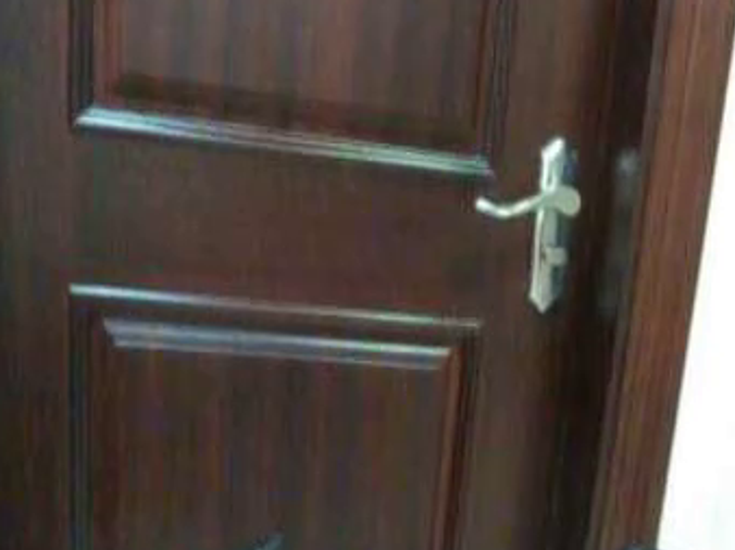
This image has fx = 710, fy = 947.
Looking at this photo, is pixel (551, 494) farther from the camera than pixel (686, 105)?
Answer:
yes
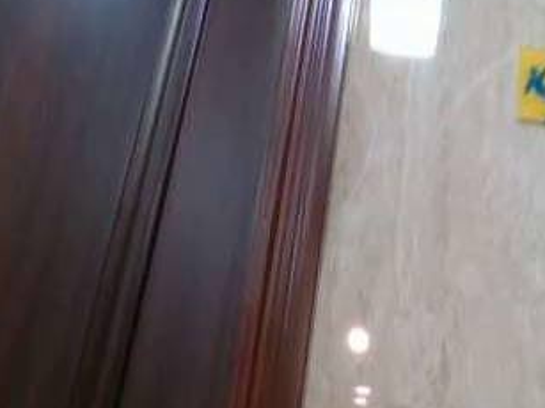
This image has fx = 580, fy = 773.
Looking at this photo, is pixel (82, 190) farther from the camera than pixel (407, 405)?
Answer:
yes
